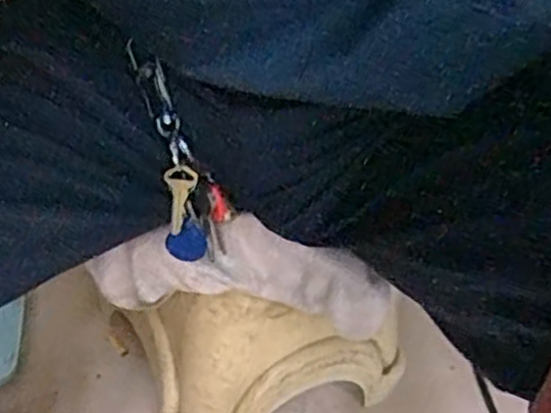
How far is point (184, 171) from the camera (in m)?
0.489
